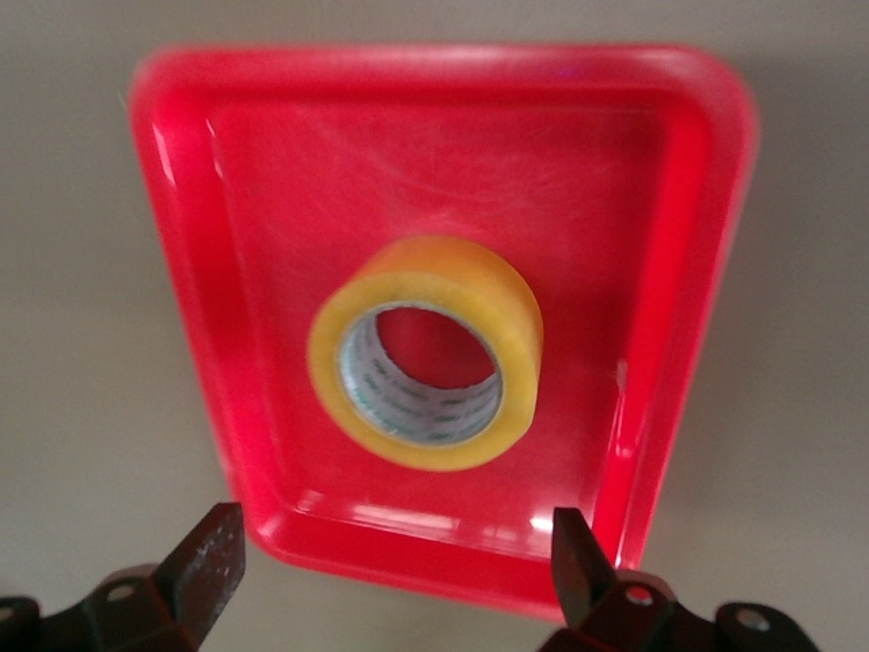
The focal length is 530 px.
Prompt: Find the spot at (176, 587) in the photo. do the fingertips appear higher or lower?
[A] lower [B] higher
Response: B

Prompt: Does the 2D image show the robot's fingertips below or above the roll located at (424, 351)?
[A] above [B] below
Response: B

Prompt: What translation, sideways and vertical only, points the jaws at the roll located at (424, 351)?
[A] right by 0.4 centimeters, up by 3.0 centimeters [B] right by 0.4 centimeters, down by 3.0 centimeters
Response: A

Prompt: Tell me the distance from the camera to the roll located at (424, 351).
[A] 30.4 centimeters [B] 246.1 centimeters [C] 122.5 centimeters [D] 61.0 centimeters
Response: A

